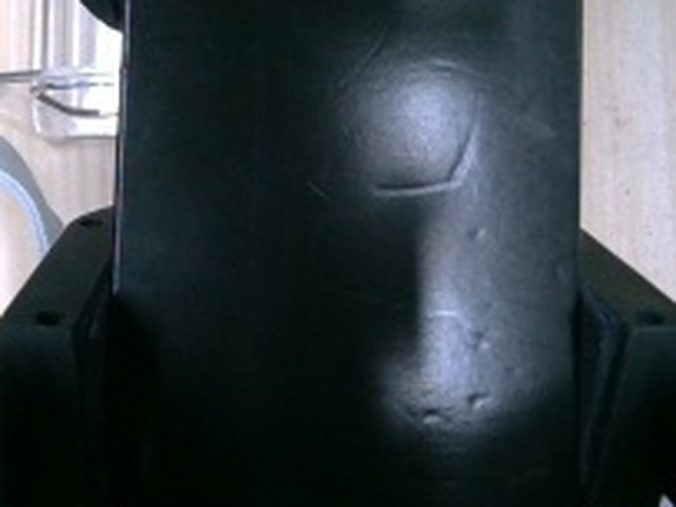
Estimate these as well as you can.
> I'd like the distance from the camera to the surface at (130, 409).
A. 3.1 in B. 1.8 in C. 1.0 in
A
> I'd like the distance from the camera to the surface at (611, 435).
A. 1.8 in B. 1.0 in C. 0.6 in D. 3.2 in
D
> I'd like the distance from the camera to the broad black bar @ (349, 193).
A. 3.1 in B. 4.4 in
A
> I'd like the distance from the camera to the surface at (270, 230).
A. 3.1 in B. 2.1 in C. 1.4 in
A
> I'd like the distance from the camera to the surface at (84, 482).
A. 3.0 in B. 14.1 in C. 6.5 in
A
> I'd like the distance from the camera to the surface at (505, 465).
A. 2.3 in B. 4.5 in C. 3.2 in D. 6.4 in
C
